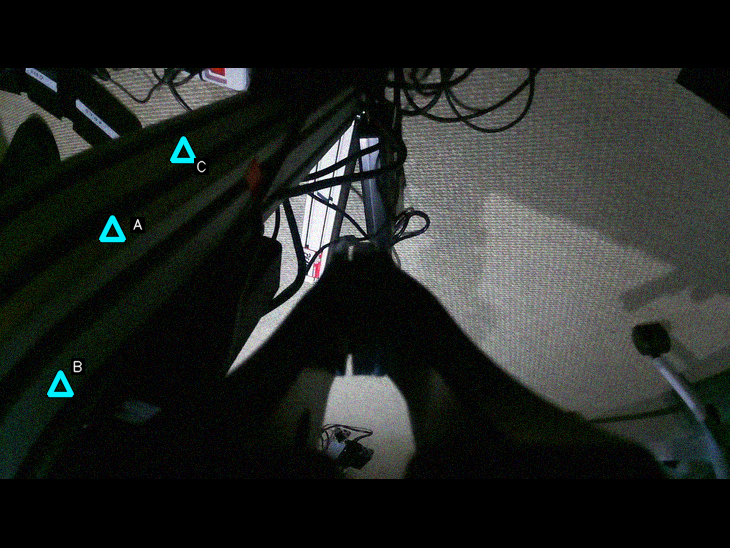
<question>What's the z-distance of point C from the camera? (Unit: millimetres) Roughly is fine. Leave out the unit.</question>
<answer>198</answer>
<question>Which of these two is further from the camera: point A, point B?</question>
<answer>point A</answer>
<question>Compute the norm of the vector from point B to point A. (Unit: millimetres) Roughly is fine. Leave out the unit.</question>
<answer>68</answer>
